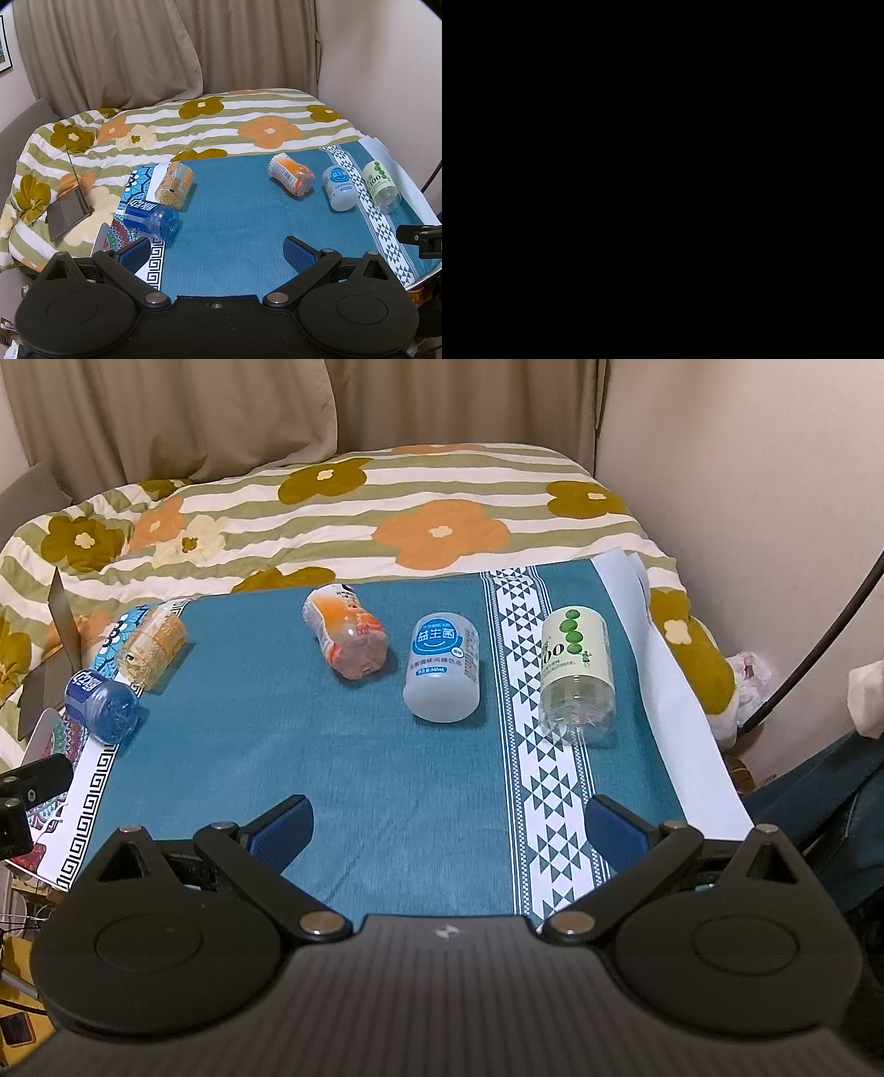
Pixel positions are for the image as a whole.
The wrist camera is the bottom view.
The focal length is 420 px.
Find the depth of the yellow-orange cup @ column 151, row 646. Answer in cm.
Roughly 37.4 cm.
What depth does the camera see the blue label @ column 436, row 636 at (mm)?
It's about 338 mm away.
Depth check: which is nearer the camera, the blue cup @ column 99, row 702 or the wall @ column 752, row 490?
The blue cup, it seems.
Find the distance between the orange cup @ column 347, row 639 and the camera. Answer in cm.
35.1 cm, roughly.
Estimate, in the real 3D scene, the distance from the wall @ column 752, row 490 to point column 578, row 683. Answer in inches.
Just about 28.4 in.
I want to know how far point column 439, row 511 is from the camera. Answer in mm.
Around 903 mm.
